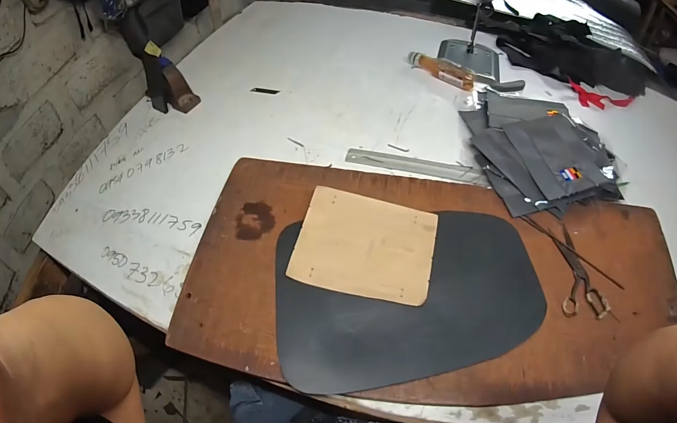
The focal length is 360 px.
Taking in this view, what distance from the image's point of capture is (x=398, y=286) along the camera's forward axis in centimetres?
52.0

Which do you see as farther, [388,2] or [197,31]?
[197,31]

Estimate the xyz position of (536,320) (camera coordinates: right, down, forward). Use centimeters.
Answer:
(30.4, 17.6, 47.0)

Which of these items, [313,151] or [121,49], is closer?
[313,151]

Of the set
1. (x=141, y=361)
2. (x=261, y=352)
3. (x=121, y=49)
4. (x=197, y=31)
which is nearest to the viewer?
(x=261, y=352)

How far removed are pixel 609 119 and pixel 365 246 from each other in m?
0.814

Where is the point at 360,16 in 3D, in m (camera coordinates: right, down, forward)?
(0.061, -0.669, 1.085)

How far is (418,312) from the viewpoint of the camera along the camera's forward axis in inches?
19.60

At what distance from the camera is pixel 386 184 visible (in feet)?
2.118

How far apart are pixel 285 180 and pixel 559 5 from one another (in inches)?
55.40

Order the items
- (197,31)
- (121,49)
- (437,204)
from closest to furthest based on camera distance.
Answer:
(437,204) < (121,49) < (197,31)

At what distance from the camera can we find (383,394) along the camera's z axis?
434mm

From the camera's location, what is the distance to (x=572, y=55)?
82.8 cm

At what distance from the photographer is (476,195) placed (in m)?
0.616

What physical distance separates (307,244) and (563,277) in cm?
43.6

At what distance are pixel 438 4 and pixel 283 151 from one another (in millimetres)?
950

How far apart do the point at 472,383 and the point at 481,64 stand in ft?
2.768

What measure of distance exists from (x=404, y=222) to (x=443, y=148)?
22.4 centimetres

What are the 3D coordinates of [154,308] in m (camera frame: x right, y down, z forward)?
(-0.318, 0.167, 0.531)

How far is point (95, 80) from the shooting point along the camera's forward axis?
3.986 feet

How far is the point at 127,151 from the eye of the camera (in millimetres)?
764

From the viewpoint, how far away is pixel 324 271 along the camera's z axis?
540 mm

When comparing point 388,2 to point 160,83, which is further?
point 388,2
